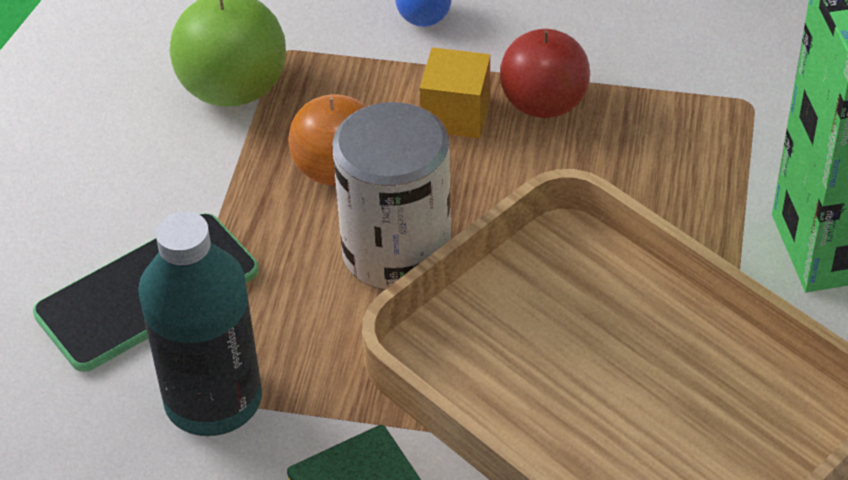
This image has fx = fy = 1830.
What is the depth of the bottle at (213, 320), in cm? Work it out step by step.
Actual size ~ 6.2 cm
Edges: (147, 333), (250, 313)
Size in pixels = sqrt((250 - 147)**2 + (333 - 313)**2) = 105 px
Depth = focal length * actual size / size in pixels = 1830 * 6.2 / 105 = 108.1 cm
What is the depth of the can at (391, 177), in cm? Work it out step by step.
Actual size ~ 11.8 cm
Edges: (389, 102), (396, 280)
Size in pixels = sqrt((396 - 389)**2 + (280 - 102)**2) = 178 px
Depth = focal length * actual size / size in pixels = 1830 * 11.8 / 178 = 121.3 cm
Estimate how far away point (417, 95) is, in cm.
134.2
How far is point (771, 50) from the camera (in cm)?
136.5
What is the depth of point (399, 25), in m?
1.394
